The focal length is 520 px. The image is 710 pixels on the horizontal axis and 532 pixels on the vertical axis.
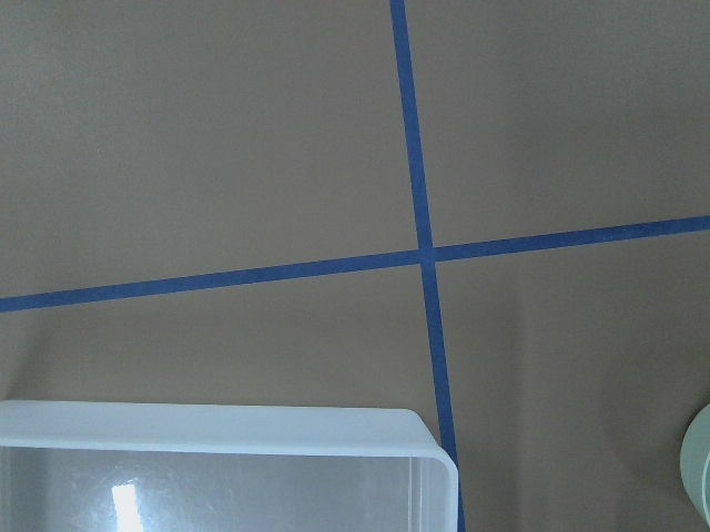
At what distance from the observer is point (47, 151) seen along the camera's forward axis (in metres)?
0.363

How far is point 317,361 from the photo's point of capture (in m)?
0.358

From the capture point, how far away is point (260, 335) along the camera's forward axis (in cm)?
35.9

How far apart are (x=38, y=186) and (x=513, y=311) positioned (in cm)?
34.3

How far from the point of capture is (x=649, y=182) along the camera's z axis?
1.139 ft

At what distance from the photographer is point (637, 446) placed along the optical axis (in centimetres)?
35.0

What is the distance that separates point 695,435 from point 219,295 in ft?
1.092

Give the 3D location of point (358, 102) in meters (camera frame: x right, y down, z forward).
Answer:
(0.002, -0.114, 0.354)

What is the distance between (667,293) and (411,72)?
22.9cm

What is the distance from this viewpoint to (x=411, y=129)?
35.3 cm

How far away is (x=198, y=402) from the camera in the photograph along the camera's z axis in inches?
14.24

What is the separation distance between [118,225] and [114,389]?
11.6 centimetres

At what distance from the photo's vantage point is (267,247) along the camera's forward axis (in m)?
0.358

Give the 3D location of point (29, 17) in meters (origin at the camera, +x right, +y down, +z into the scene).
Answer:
(-0.230, -0.178, 0.362)

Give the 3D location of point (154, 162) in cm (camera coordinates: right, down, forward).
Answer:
(-14.0, -7.5, 36.0)

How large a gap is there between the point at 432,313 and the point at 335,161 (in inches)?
4.87

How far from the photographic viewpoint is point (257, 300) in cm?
35.9

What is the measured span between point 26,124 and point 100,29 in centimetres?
8.5
